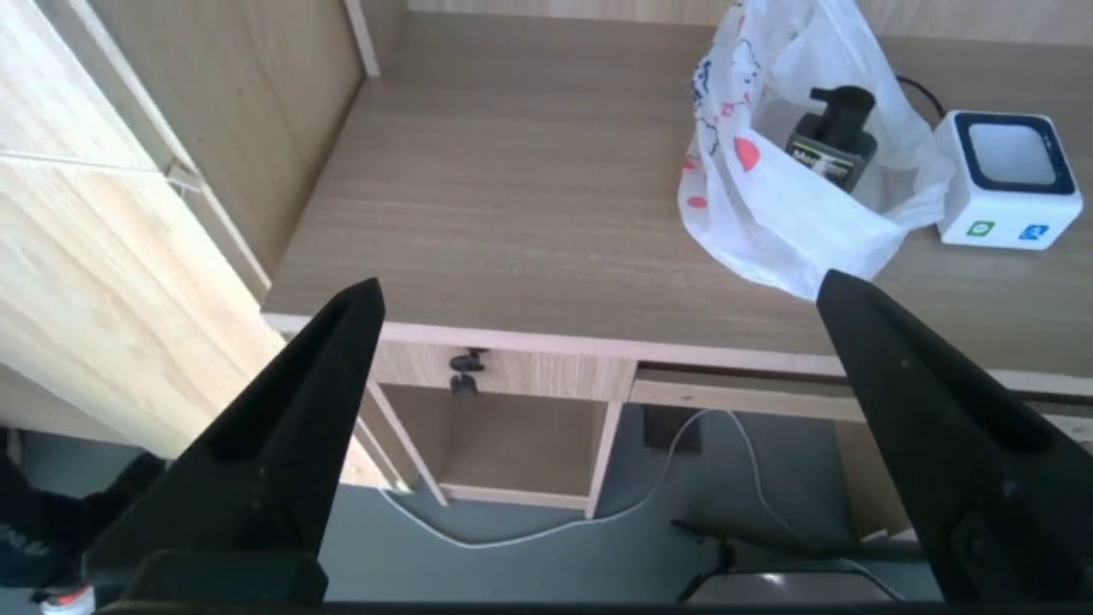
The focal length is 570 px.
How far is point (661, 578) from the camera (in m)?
0.97
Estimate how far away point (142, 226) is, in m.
0.43
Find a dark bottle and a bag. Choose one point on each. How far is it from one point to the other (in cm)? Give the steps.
Dark bottle: pixel (829, 146), depth ≈ 42.2 cm
Bag: pixel (772, 219), depth ≈ 43.1 cm
Difference across the image ≈ 6.6 cm
Depth difference = 43.1 − 42.2 = 0.9 cm
Straight-line distance = √(difference across the image² + depth difference²) = √(6.6² + 0.9²) = 6.7 cm
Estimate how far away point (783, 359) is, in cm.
43.6
